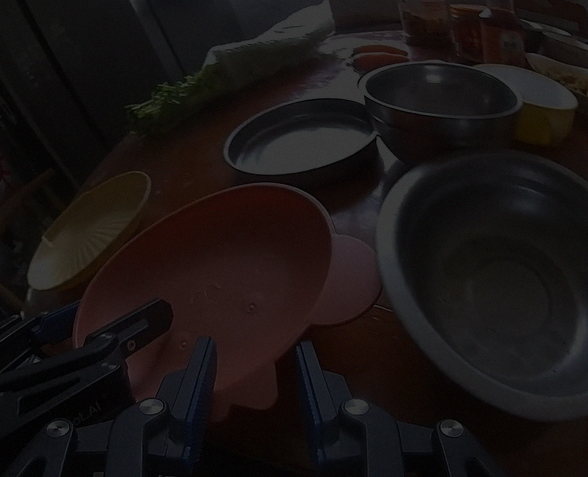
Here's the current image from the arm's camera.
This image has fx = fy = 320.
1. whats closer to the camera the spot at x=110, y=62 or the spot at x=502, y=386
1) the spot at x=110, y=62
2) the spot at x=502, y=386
2)
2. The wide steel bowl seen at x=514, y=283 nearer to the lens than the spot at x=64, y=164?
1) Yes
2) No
1)
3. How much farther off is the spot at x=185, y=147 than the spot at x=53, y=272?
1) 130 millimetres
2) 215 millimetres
1)
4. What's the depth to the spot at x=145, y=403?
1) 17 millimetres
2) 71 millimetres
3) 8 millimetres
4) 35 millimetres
2)
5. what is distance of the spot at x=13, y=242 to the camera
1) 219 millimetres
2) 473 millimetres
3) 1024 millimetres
3)
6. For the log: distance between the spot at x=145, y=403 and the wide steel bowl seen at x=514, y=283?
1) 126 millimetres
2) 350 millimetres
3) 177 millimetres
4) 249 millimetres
3)
